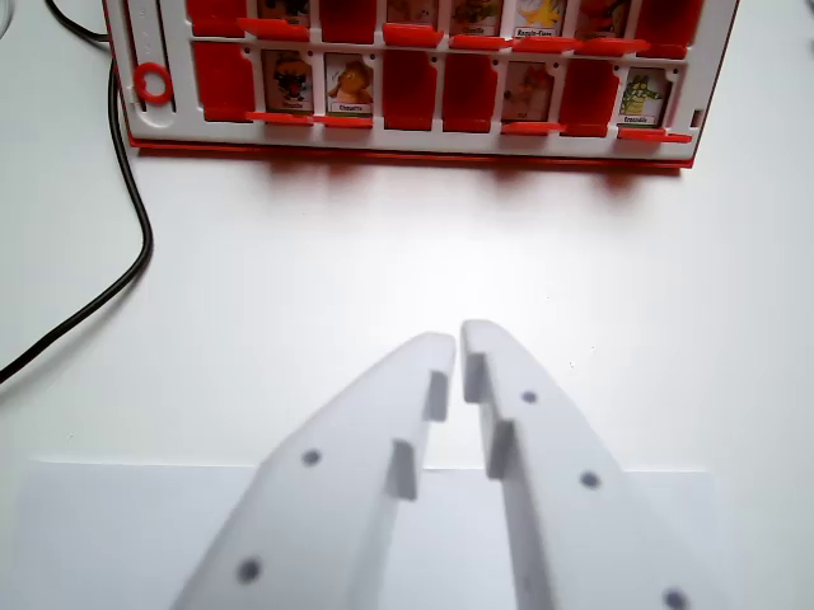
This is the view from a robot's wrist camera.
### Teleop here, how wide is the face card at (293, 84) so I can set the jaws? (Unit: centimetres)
2.5

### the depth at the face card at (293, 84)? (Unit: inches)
9.2

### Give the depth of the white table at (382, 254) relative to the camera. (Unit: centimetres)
23.0

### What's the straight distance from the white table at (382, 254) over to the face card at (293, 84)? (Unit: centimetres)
10.2

